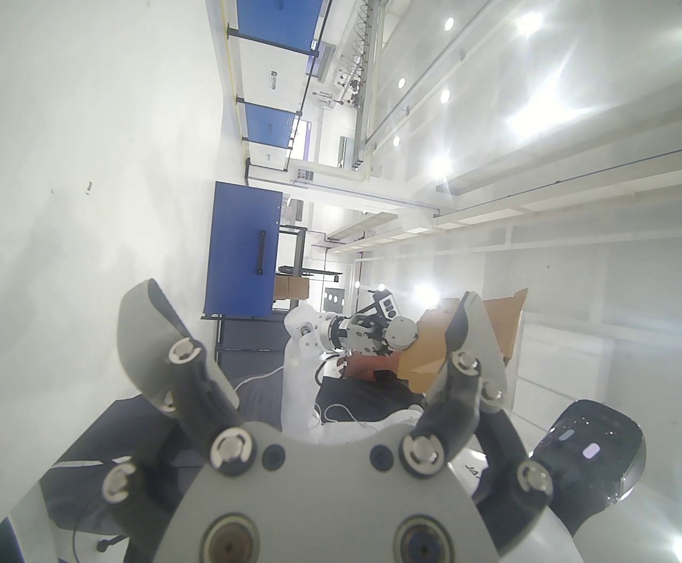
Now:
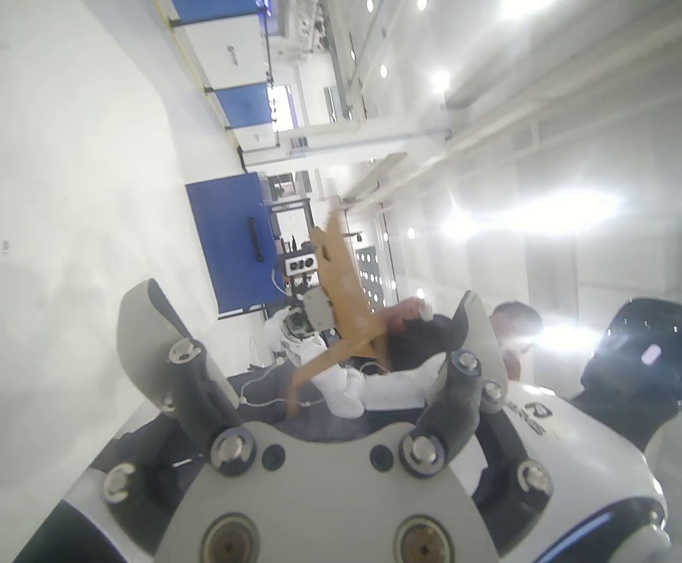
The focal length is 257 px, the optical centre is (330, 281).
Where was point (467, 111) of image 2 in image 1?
[457, 198]
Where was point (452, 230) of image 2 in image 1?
[418, 295]
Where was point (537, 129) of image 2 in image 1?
[511, 232]
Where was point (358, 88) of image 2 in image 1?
[372, 148]
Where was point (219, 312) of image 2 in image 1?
[203, 312]
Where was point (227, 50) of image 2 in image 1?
[270, 74]
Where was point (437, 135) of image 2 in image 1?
[427, 210]
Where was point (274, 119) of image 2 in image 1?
[290, 147]
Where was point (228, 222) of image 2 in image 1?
[241, 229]
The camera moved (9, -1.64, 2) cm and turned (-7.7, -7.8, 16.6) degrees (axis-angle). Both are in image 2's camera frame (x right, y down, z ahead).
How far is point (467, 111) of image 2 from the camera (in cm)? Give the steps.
Same point in image 1: (457, 198)
Lens distortion: too large to triangulate
Estimated depth ≈ 512.2 cm
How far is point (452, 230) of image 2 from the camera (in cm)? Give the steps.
Same point in image 1: (418, 295)
Lens distortion: small
Corrected for the turn = (418, 295) rotated by (7.7, 7.8, -16.6) degrees = (455, 228)
Disparity in x = 455 − 452 = 3 px, too small to triangulate
Estimated depth ≈ 641.3 cm
